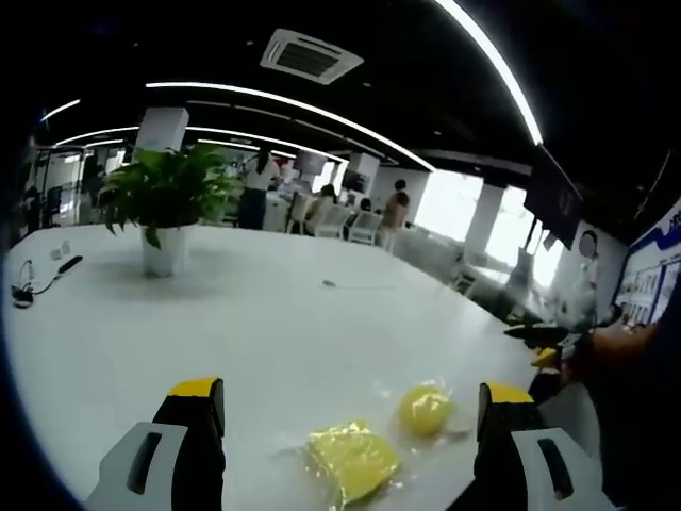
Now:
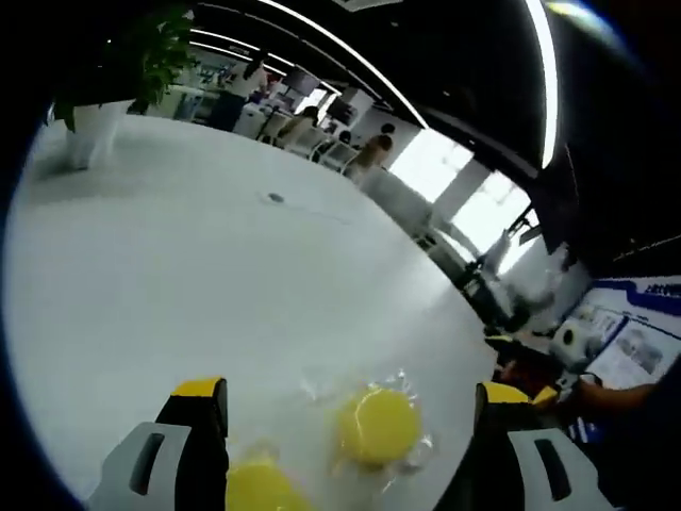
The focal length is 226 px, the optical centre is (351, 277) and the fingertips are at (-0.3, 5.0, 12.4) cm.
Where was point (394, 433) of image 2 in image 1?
[433, 411]
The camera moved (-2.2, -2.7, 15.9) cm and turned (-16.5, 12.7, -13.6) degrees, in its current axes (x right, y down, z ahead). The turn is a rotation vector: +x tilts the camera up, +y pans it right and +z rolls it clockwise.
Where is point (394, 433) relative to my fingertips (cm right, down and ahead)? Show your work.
In image 1: (433, 411)
Lens distortion: significant, but it mostly cancels in the depth
Without the rotation = (433, 411) rotated by (16.5, -12.7, 13.6) degrees = (353, 338)
Shift in y = 338 − 433 = -95 px
Pixels from centre = 338 − 277 = 61 px
Depth = (focal length × move down − pixels from centre × move ahead) / shift = (226 × (-2.7) − 61 × 15.9) / (-95) = (-610.2 − 969.9) / (-95) = -1580.1 / (-95) = 16.6 cm
Right of the camera ≈ 3.8 cm
Down from the camera ≈ 14.1 cm
Offset = (right, down, depth) − fingertips = (3.8, 14.1, 16.6) − (-0.3, 5.0, 12.4) = (4.1, 9.1, 4.2) cm
Would the fingertips close on that exact spot? no
